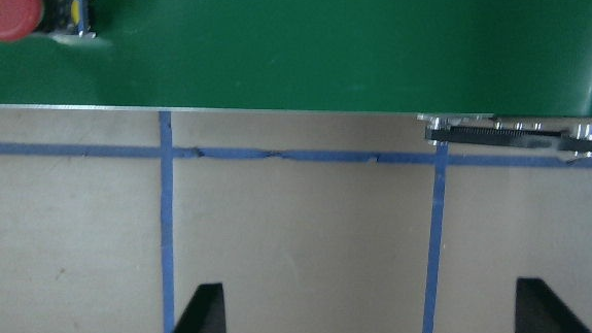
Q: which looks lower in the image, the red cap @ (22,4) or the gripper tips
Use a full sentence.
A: The gripper tips are lower in the image.
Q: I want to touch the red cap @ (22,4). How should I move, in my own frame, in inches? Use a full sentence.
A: Relative to the gripper's fingertips, the red cap @ (22,4) is positioned 7.4 inches left, 4.3 inches up and 4.9 inches forward.
